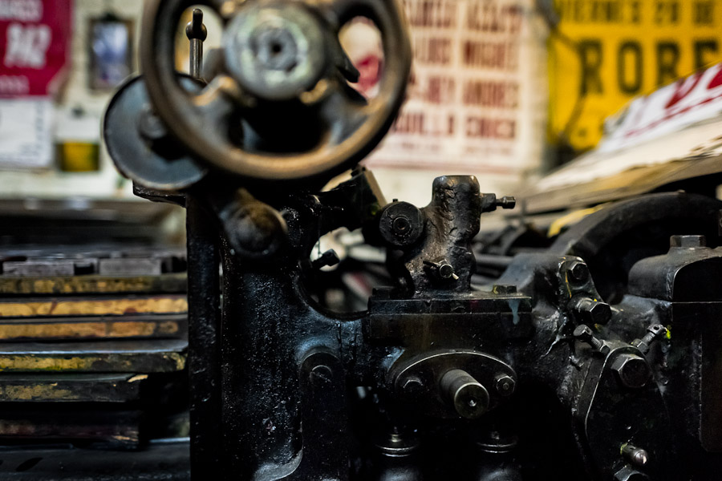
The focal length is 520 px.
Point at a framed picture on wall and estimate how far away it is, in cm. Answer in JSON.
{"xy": [110, 52], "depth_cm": 195.0}
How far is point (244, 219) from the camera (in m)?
0.444
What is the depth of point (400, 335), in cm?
55.7
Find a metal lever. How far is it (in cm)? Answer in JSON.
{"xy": [196, 42], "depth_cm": 59.7}
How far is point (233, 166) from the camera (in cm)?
41.7
